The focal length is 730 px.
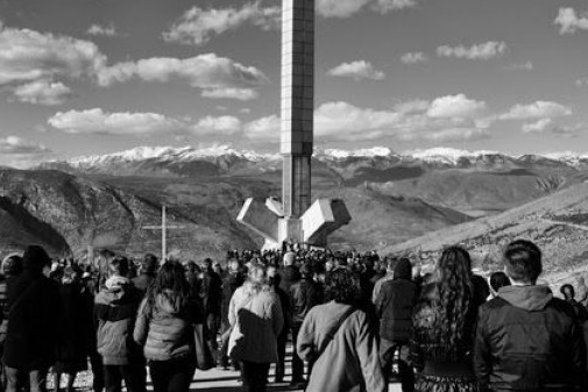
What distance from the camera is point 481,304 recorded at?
4.62 metres

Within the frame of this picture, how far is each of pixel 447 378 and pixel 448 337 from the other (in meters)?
0.25

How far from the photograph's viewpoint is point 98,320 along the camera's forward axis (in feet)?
24.5

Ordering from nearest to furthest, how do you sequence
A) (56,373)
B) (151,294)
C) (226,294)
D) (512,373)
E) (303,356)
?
(512,373) → (303,356) → (151,294) → (56,373) → (226,294)

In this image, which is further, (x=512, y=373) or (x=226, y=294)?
(x=226, y=294)

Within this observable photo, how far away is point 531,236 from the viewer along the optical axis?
3653 cm

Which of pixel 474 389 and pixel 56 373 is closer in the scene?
pixel 474 389

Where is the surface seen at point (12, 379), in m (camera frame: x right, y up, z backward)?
(-2.94, -1.91, -7.73)

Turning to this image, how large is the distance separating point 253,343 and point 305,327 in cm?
208

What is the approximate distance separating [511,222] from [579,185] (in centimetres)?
1211

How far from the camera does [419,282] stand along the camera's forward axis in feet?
28.8

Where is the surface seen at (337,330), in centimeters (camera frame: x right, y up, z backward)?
(33, -103, -566)

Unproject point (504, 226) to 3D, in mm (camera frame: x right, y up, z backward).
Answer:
(13594, -1916, -47395)

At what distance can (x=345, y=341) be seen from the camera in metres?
5.62

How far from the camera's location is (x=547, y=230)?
35386 millimetres

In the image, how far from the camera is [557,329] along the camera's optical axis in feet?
13.2

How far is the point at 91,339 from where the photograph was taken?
9.17 meters

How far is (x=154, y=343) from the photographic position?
22.0 ft

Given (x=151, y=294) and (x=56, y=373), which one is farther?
(x=56, y=373)

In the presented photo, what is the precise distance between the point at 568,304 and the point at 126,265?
4.74 m

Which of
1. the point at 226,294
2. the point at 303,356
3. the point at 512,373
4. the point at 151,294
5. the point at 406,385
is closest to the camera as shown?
the point at 512,373

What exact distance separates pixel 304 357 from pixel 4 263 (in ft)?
15.9

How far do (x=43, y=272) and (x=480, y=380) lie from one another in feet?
17.2
